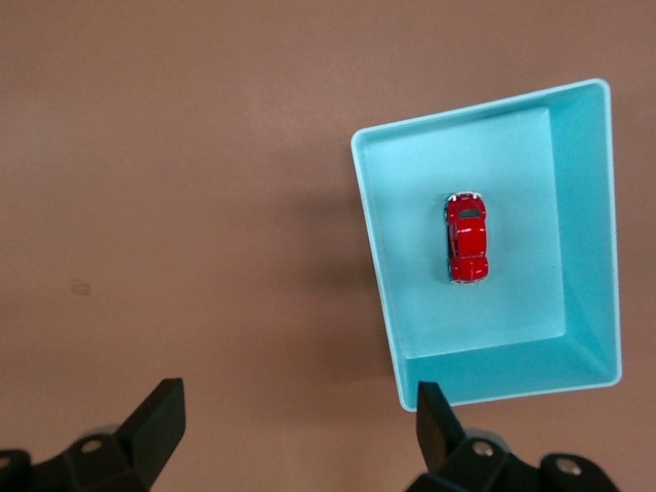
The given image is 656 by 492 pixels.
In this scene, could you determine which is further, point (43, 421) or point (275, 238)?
point (43, 421)

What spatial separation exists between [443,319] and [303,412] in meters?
0.24

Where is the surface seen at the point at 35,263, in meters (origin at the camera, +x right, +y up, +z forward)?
(-0.422, -0.023, 0.561)

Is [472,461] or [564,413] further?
[564,413]

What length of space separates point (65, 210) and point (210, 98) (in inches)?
10.18

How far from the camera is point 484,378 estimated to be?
47.4 cm

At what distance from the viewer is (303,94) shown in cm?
47.8

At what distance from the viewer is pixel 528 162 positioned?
1.551 ft

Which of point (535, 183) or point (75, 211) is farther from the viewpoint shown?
point (75, 211)

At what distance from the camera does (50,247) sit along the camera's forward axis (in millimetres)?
553

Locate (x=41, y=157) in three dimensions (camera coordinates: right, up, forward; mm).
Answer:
(-386, 121, 524)

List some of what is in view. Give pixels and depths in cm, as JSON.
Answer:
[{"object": "red beetle toy", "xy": [467, 239], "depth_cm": 46.4}, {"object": "blue box", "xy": [492, 313], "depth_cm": 52.0}]

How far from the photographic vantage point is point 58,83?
1.640ft

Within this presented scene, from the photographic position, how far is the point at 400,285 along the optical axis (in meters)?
0.52

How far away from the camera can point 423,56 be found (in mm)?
457

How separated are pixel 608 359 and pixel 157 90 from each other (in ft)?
2.01

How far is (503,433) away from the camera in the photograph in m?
0.56

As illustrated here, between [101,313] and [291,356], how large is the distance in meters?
0.28
